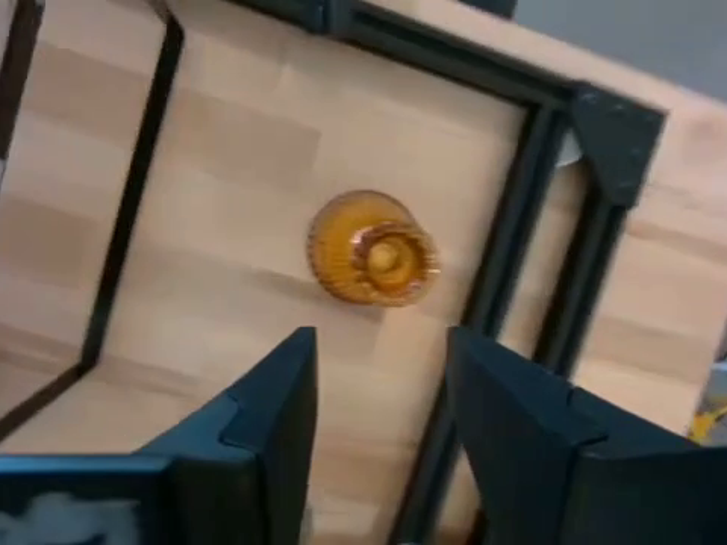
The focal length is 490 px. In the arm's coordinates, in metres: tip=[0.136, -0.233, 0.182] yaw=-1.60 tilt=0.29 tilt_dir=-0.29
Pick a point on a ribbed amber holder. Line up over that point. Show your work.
Ribbed amber holder: pixel (370, 244)
Spot straight below the gripper: (337, 277)
Error right in the picture ≈ 0.012 m
Error up in the picture ≈ 0.021 m
Picture right, in the arm's axes = (cos(yaw), sin(yaw)) = (cos(-1.60), sin(-1.60)) = (-0.029, -1.000)
Picture up, in the arm's axes = (-sin(yaw), cos(yaw)) = (1.000, -0.029)
Move = error right × picture right + error up × picture up = 0.012 × (-0.029, -1.000) + 0.021 × (1.000, -0.029) = (0.021, -0.013) m
Goal = tip + move = (0.136, -0.233) + (0.021, -0.013) = (0.157, -0.246) m
Length of the move = √(0.021² + (-0.013)²) = 0.025 m
Lined up already (within 0.02 m)? 0.025 ≥ 0.02, so no
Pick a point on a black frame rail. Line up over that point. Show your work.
Black frame rail: pixel (615, 126)
Spot straight below the gripper: (337, 277)
Error right in the picture ≈ 0.162 m
Error up in the picture ≈ 0.090 m
Picture right, in the arm's axes = (cos(yaw), sin(yaw)) = (cos(-1.60), sin(-1.60)) = (-0.029, -1.000)
Picture up, in the arm's axes = (-sin(yaw), cos(yaw)) = (1.000, -0.029)
Move = error right × picture right + error up × picture up = 0.162 × (-0.029, -1.000) + 0.090 × (1.000, -0.029) = (0.085, -0.165) m
Goal = tip + move = (0.136, -0.233) + (0.085, -0.165) = (0.221, -0.398) m
Length of the move = √(0.085² + (-0.165)²) = 0.186 m
Lined up already (within 0.02 m)? 0.186 ≥ 0.02, so no
